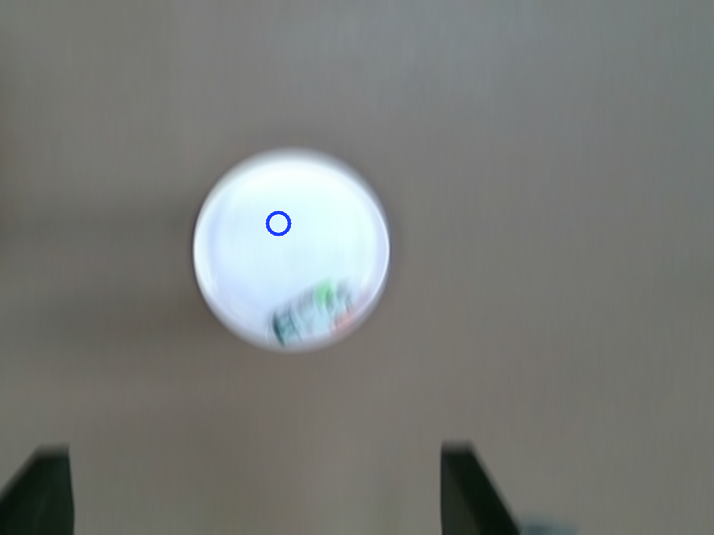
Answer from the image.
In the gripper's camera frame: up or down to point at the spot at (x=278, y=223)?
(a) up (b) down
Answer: (a) up
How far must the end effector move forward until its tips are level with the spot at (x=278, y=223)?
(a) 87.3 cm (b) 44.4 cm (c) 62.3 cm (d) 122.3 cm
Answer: (b) 44.4 cm
